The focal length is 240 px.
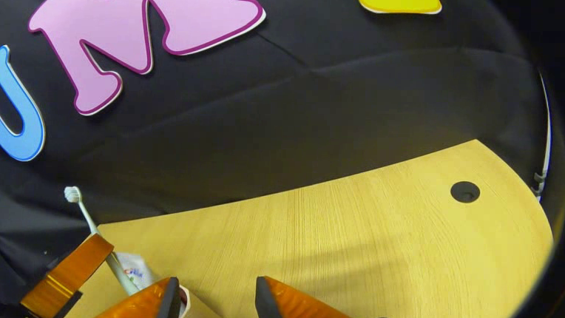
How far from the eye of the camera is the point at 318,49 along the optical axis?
29.7cm

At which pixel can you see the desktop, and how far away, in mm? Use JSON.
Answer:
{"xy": [367, 241], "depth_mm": 279}

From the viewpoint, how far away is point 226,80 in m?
0.315

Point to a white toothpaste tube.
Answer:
[134,268]

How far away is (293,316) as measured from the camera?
0.297ft

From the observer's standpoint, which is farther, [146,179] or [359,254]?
[146,179]

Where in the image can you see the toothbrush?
(85,208)

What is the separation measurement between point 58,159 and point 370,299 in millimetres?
675

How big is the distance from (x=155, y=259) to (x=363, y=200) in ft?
1.276

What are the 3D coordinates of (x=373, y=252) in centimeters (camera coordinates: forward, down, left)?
(25.9, 12.4, -12.1)

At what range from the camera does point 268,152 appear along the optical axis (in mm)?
397

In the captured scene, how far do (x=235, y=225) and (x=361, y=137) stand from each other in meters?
0.276

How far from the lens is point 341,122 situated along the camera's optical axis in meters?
0.363

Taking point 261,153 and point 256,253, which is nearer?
point 256,253

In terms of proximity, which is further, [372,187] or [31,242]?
[31,242]

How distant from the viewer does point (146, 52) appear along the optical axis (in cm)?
27.2

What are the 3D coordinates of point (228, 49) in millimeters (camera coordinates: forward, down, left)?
(288, -171, 62)

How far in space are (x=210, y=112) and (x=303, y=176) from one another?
208 millimetres

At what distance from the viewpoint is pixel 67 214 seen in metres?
0.501

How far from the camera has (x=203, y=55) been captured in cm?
29.0
